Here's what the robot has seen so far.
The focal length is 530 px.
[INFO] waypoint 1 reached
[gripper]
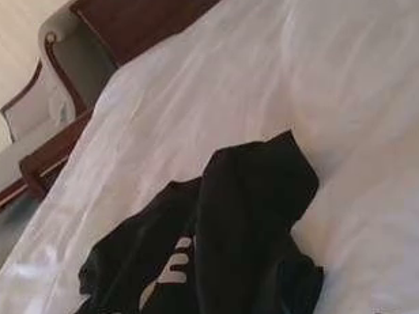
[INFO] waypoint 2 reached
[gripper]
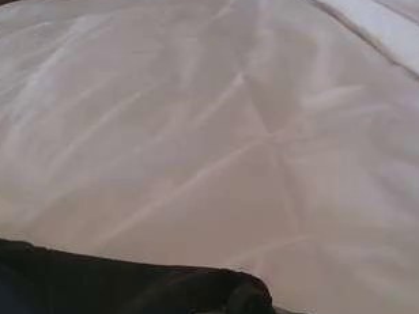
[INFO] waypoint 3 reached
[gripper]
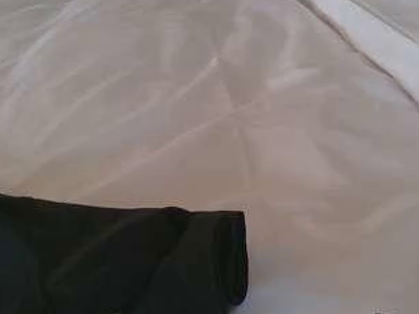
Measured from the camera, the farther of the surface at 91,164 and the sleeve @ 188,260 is the surface at 91,164.
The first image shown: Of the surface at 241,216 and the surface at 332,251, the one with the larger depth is the surface at 241,216.
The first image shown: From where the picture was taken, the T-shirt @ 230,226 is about 521 mm away.
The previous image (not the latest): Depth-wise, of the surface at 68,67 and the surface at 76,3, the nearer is the surface at 68,67.
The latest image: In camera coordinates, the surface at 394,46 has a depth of 496 mm.
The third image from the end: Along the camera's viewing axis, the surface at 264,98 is 811 mm out.
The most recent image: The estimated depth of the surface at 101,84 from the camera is 608 mm.
